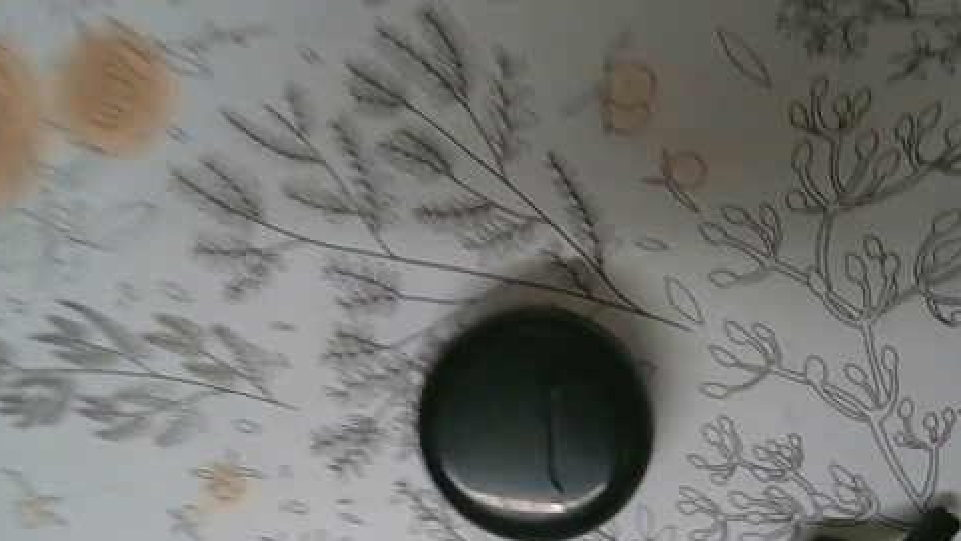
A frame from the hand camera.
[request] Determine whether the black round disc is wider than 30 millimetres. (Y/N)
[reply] Y
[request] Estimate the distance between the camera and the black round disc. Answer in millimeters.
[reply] 155 millimetres
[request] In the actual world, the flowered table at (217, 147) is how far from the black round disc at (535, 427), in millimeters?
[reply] 98 millimetres
